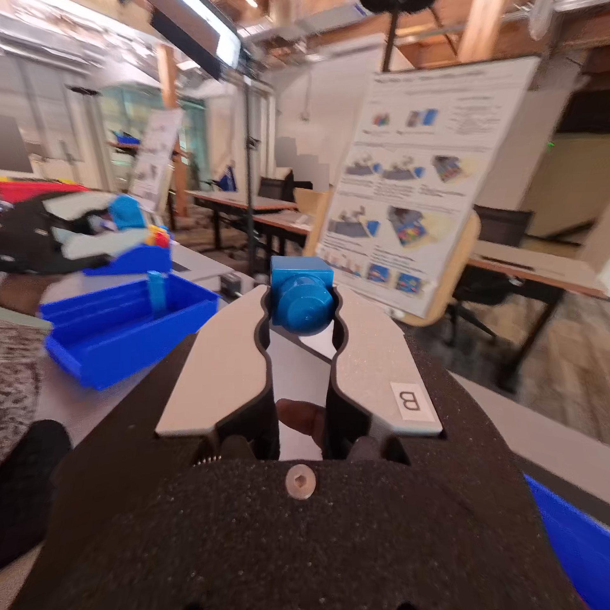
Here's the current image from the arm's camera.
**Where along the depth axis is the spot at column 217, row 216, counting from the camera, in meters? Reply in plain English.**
The spot at column 217, row 216 has a depth from the camera of 3.372 m.

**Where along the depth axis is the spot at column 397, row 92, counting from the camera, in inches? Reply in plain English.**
From where the picture was taken, the spot at column 397, row 92 is about 19.9 in away.

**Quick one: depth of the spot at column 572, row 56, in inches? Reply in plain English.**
The z-distance from the camera to the spot at column 572, row 56 is 173.0 in.

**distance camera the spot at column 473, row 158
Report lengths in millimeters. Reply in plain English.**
From where the picture was taken, the spot at column 473, row 158 is about 430 mm away.

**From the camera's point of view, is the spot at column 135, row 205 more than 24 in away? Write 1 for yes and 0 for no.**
0

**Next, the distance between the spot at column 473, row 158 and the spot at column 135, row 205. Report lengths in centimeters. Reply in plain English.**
The 3D distance between the spot at column 473, row 158 and the spot at column 135, row 205 comes to 51.7 cm.

